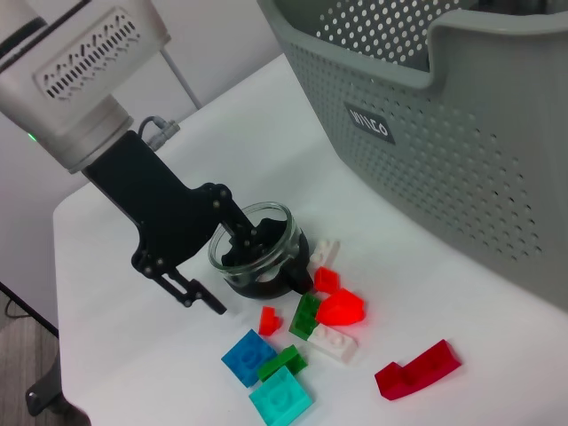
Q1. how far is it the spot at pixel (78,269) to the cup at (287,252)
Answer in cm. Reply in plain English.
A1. It comes to 32 cm.

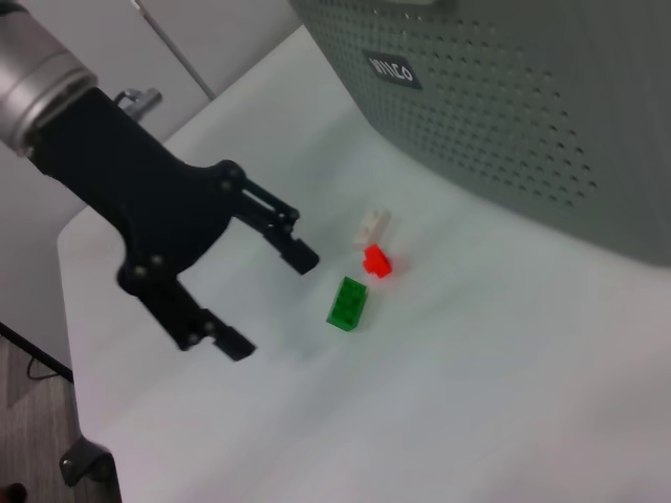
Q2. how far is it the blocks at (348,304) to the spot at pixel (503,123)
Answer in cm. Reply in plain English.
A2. It comes to 15 cm.

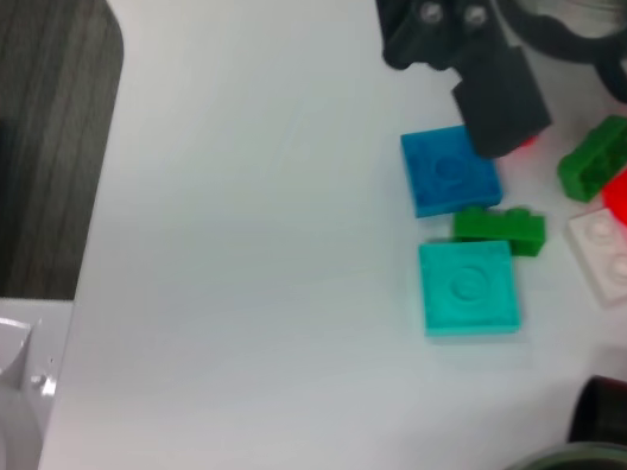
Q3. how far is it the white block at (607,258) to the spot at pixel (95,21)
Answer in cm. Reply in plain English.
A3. It comes to 119 cm.

